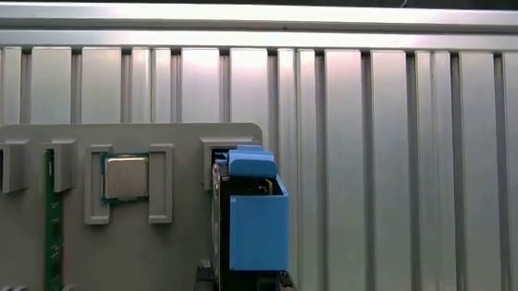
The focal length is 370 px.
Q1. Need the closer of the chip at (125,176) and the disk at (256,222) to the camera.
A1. the disk

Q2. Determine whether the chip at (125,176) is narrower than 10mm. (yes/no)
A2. no

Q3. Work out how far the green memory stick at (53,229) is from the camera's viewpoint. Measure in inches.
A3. 10in

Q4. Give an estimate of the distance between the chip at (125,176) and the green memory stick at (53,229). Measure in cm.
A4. 6cm

